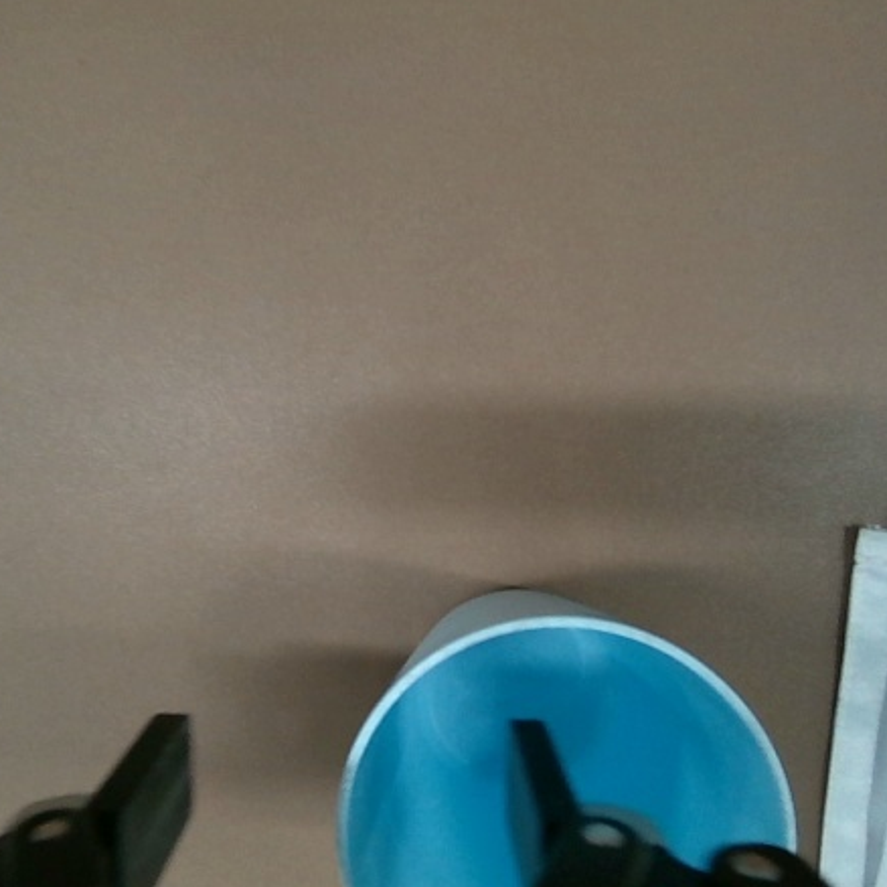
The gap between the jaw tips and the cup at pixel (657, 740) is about 3 inches.
